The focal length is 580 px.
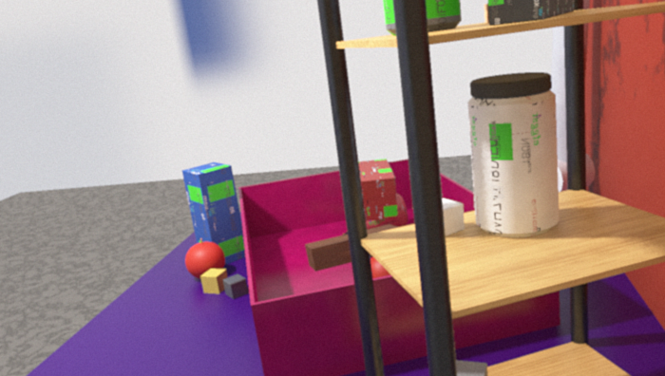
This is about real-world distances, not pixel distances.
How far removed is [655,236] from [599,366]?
229 mm

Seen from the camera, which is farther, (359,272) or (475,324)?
(475,324)

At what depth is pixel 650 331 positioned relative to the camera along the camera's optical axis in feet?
2.410

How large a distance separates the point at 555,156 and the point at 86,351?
0.732 m

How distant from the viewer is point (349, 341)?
0.728 meters

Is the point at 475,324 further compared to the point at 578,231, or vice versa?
the point at 475,324

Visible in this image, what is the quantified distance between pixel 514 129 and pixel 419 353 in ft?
1.165

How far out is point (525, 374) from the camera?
0.676m

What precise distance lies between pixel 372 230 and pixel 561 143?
0.364m

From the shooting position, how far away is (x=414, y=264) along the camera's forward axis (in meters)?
0.527

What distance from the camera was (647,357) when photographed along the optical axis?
68.4cm

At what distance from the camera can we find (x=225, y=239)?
1.156 metres

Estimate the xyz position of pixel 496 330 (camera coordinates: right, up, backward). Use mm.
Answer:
(217, -189, -764)

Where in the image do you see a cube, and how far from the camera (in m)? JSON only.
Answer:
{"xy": [214, 280], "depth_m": 1.028}

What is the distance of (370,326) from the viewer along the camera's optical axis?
0.634 metres

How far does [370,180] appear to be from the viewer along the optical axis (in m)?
1.046

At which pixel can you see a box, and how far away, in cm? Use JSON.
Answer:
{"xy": [378, 189], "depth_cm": 105.2}

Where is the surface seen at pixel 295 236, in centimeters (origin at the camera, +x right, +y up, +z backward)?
(-7.8, -10.5, -126.1)

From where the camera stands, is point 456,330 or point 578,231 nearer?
point 578,231
